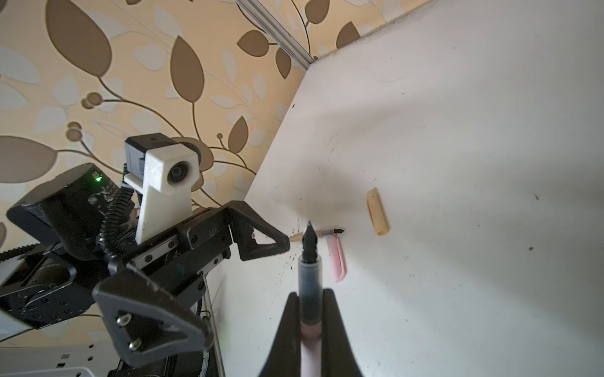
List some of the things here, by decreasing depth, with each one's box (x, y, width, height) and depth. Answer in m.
pink pen cap: [327, 236, 20, 47]; 0.287 m
beige pen cap: [366, 188, 23, 48]; 0.259 m

